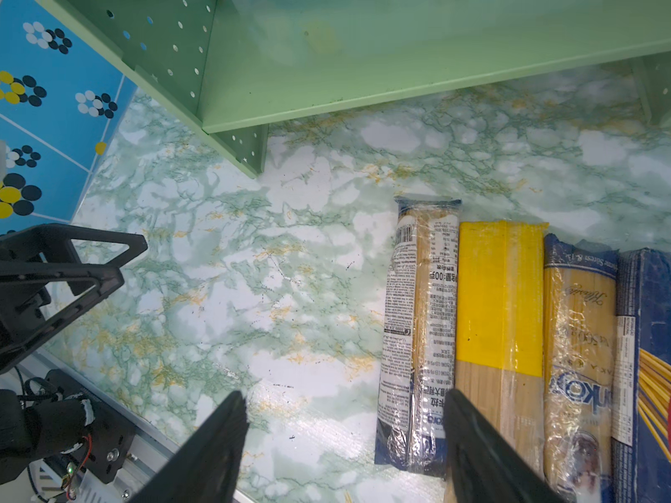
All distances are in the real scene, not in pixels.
The distance from pixel (615,417) to pixel (391,365) is 18.5 centimetres.
The estimated depth of pixel (485,309) from the camera is 28.4 centimetres.
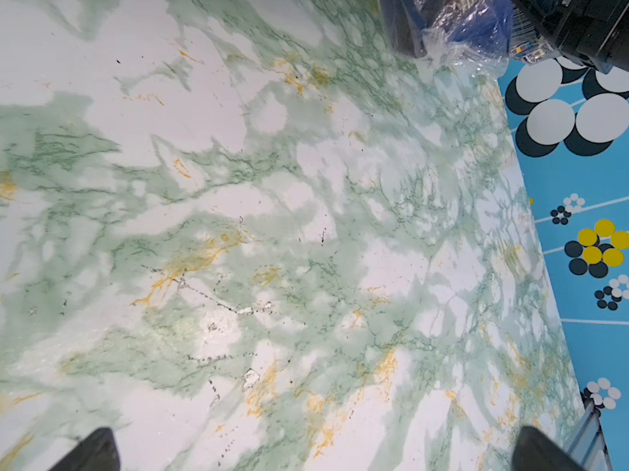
The distance from pixel (161,71) to pixel (198,399) is 17.4 centimetres.
The estimated depth of pixel (524,431) from the camera is 9.3 centimetres.
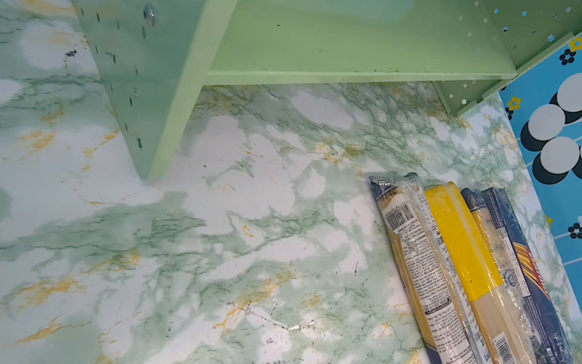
The distance from pixel (21,327) to pixel (227,73) is 17.4 centimetres.
The estimated depth of pixel (534,105) from the camera is 72.1 centimetres.
